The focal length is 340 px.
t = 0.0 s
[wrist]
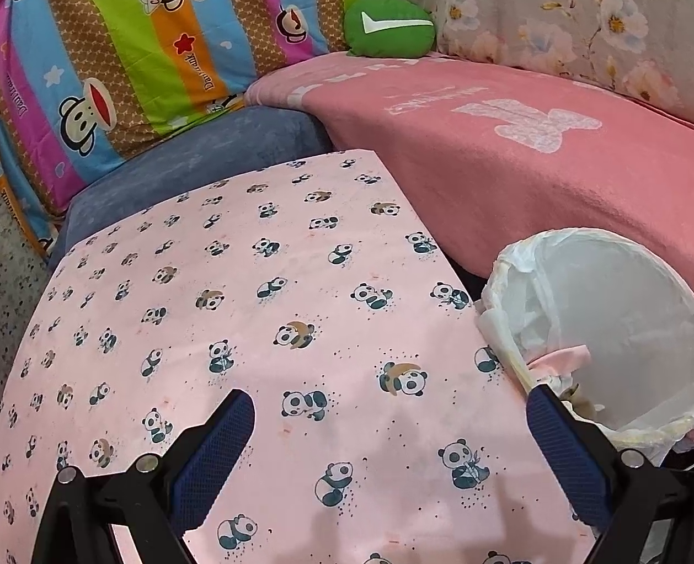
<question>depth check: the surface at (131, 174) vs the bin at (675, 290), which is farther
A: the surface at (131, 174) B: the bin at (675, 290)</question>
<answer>A</answer>
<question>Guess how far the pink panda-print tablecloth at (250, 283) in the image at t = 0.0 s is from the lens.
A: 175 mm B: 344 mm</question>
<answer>B</answer>
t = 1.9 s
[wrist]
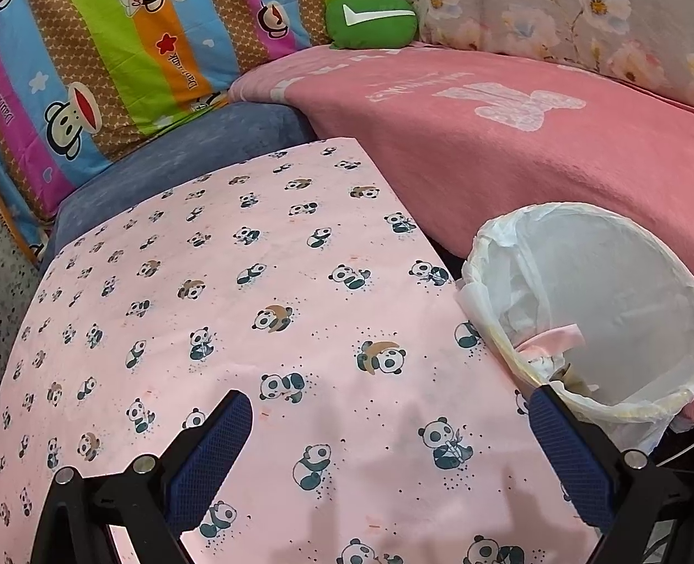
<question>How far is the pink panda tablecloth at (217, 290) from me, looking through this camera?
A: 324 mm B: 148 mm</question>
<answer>A</answer>
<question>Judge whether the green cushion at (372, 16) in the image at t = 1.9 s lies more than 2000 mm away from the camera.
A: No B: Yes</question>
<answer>A</answer>
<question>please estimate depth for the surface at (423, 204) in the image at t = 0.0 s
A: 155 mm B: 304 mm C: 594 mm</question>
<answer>C</answer>
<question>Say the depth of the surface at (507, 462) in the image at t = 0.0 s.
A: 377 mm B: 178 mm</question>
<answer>B</answer>
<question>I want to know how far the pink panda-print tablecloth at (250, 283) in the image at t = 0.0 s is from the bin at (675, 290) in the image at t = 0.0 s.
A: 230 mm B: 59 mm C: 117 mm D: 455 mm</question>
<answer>D</answer>
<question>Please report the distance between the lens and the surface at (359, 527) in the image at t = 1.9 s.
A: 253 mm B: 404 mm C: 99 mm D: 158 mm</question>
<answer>D</answer>
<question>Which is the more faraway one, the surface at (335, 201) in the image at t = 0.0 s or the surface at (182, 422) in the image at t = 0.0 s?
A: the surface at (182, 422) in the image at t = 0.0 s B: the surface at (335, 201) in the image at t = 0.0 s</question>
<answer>B</answer>
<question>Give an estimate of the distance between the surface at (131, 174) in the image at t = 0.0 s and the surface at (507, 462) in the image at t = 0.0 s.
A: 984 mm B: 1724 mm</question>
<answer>A</answer>
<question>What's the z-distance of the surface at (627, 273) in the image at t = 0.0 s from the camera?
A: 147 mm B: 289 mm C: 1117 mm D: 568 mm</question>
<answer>B</answer>
